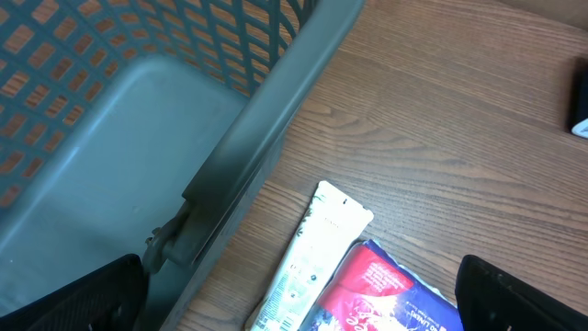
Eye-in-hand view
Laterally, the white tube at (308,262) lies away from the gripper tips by 1.5 centimeters right.
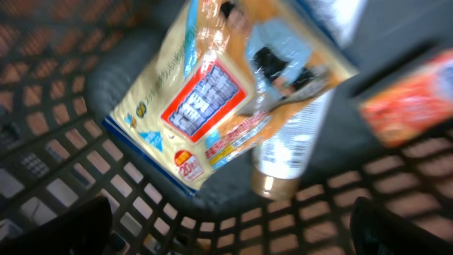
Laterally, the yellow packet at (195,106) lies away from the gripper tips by 2.6 centimeters left.
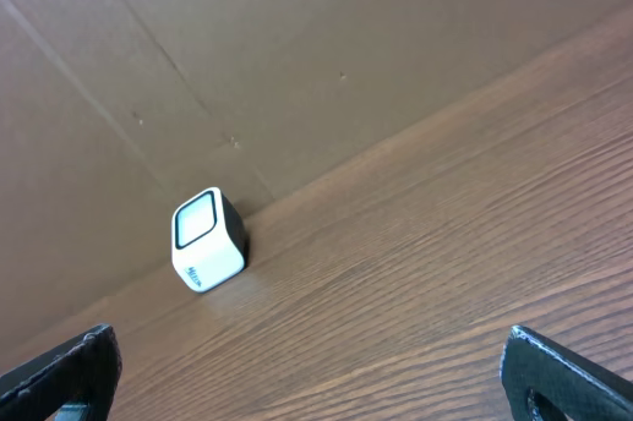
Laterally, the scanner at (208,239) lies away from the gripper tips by 13.3 centimeters left.
